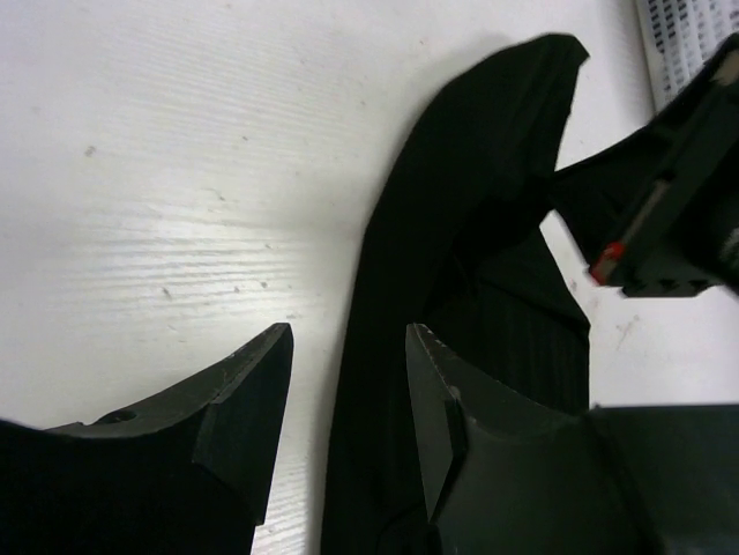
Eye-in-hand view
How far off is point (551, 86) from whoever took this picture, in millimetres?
314 millimetres.
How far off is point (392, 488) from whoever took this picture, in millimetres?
225 millimetres.
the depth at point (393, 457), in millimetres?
228 millimetres.
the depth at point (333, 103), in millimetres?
252 millimetres.
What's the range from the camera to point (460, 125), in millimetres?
275 millimetres.
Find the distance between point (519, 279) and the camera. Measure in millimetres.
311 millimetres.
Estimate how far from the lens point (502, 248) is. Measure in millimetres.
303 millimetres.
